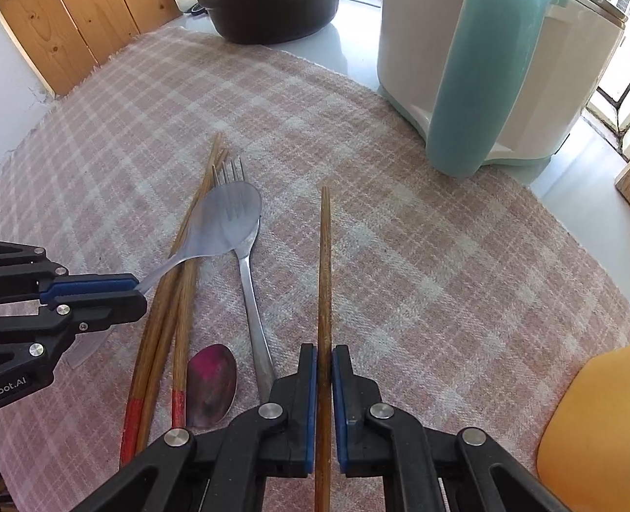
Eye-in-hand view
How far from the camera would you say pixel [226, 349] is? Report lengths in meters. roughly 0.138 m
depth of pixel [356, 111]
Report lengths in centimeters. roughly 20.9 cm
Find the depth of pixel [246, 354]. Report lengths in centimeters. roughly 14.8 cm
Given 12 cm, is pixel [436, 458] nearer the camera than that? yes
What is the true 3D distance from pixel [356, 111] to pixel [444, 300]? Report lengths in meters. roughly 0.151 m
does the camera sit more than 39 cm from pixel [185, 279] no
